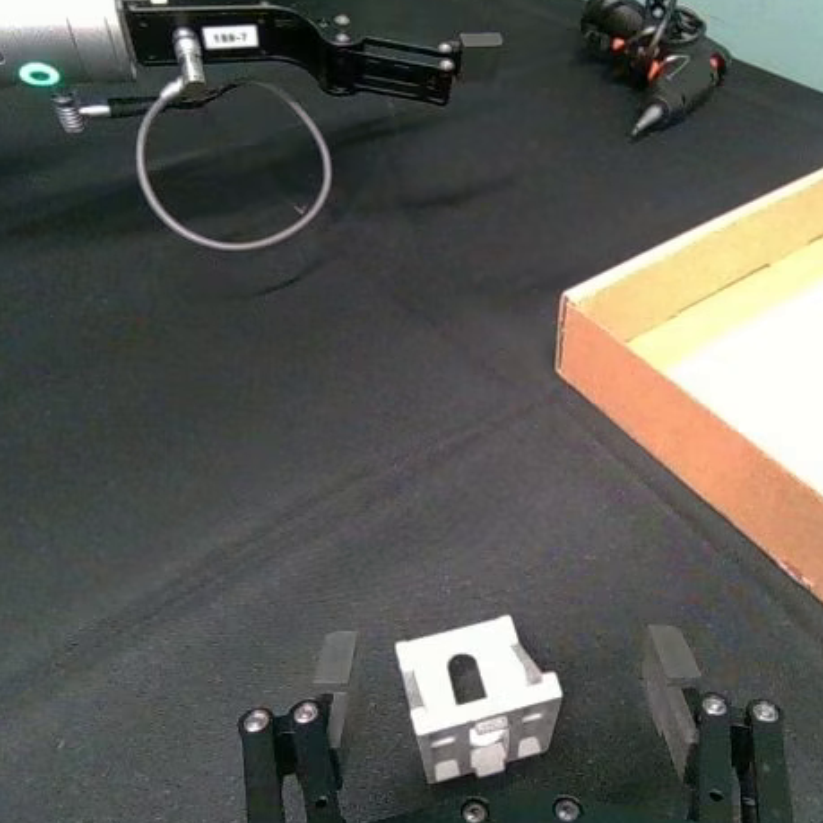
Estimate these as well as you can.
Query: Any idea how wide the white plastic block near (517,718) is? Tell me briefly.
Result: Just about 3.4 cm.
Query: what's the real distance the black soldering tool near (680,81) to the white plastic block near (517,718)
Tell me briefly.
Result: It comes to 40.8 cm.
